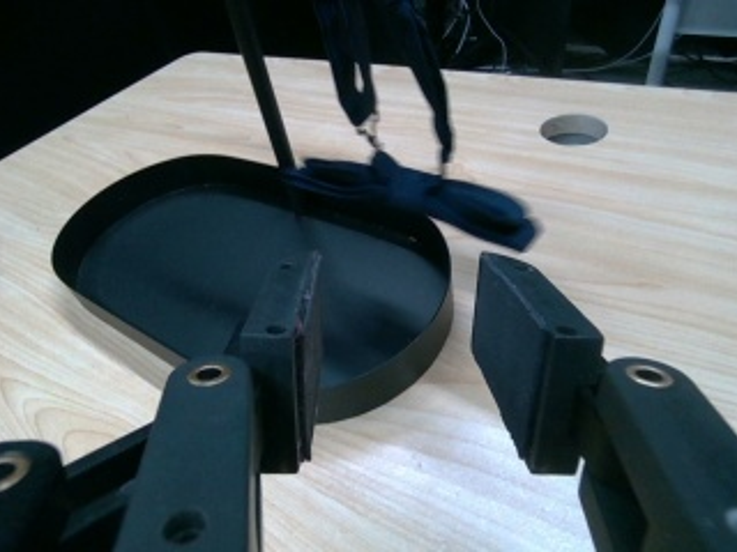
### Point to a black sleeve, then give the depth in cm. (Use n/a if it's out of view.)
n/a

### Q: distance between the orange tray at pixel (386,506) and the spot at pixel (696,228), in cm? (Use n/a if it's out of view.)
n/a

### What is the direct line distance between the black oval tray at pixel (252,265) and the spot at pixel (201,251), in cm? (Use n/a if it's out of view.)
Roughly 4.7 centimeters

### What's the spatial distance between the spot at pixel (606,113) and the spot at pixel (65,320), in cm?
Roughly 43.0 centimeters

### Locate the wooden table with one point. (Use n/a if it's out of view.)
(678,254)

